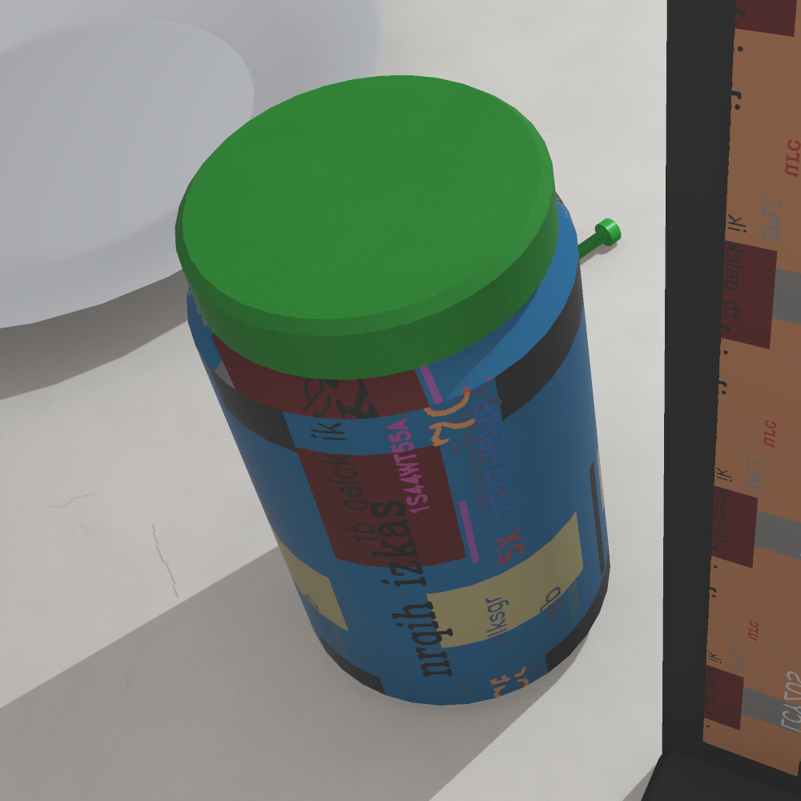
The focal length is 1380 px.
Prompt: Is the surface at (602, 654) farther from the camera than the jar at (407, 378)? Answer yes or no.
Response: Yes

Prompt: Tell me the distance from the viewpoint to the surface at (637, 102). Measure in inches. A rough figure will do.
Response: 18 inches

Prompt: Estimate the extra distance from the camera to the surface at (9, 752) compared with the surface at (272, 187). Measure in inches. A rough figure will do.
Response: 3 inches

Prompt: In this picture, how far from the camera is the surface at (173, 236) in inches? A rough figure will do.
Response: 17 inches

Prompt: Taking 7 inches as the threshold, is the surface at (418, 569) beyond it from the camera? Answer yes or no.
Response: Yes

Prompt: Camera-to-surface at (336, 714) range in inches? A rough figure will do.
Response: 13 inches

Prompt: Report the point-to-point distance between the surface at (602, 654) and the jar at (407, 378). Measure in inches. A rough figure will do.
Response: 5 inches

